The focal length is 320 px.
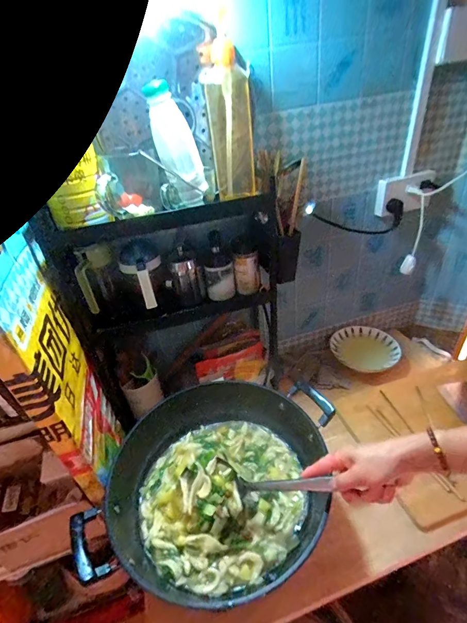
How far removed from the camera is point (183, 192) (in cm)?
58.6

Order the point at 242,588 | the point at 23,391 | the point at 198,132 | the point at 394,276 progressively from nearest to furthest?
the point at 23,391 < the point at 242,588 < the point at 198,132 < the point at 394,276

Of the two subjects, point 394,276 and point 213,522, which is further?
point 394,276

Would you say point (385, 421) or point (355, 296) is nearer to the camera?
point (385, 421)

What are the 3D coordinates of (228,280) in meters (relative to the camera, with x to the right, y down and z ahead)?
(-0.012, -0.072, 0.726)

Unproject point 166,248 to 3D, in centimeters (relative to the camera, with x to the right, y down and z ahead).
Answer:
(-14.5, -13.7, 68.6)

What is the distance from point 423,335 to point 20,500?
1.25 m

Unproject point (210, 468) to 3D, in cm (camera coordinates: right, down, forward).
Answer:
(-4.1, 27.6, 55.8)

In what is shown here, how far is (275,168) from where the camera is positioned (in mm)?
724

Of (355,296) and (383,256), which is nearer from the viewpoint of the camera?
(383,256)

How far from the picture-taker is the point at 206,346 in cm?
81.0

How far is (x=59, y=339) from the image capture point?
517 millimetres

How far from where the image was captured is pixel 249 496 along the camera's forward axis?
57.6 cm

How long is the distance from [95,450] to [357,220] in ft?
2.84

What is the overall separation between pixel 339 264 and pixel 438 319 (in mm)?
479

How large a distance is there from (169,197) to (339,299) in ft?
2.29

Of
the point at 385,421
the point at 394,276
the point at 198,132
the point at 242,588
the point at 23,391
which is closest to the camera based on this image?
the point at 23,391

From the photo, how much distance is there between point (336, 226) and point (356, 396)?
47.2 centimetres

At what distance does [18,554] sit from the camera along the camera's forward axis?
550mm

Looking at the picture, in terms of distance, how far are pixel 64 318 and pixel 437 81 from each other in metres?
1.10

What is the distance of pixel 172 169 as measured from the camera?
0.57 m

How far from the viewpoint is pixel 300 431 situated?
2.021 ft

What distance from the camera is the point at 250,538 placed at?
529 mm
